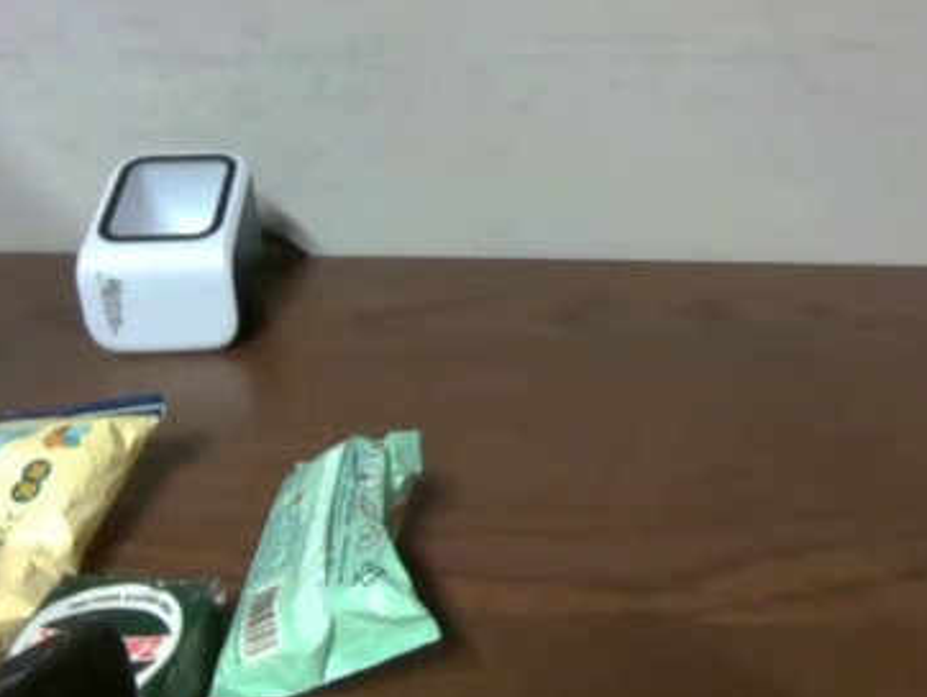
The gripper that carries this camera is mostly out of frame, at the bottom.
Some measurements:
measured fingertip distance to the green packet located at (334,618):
7.9 inches.
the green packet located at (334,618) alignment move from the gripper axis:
Left by 2.8 inches, then down by 4.5 inches.
